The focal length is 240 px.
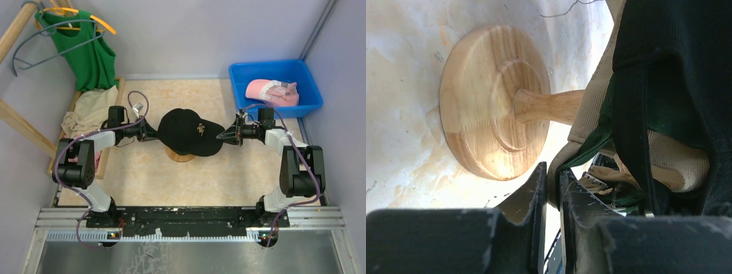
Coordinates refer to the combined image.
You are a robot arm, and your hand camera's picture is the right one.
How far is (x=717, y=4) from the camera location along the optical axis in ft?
0.365

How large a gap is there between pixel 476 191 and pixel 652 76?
188 millimetres

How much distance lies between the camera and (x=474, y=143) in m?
0.197

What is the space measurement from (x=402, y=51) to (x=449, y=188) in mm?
111

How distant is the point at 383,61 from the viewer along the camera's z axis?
5.86 inches

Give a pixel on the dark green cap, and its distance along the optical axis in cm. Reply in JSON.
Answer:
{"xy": [667, 111], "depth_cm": 11.6}

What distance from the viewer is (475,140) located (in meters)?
0.198

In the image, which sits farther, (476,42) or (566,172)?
(476,42)

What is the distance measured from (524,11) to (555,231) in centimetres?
34.4

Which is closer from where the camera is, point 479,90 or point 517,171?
point 479,90

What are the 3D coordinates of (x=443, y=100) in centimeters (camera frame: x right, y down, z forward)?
(-8.2, -2.8, 18.6)

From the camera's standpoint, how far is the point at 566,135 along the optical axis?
412 millimetres

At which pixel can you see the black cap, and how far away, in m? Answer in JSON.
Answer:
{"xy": [694, 42], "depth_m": 0.111}

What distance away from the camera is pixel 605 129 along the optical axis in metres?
0.130

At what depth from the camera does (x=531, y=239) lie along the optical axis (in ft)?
0.198

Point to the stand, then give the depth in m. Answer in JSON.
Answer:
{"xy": [491, 108], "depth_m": 0.208}

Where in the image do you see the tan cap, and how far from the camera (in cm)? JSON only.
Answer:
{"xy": [594, 108], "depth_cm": 13.3}

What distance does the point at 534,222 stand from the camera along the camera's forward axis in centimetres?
7.1

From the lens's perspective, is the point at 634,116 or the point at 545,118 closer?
the point at 634,116

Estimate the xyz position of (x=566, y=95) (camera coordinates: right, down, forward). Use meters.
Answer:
(0.016, -0.038, 0.215)

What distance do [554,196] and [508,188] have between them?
0.159 meters
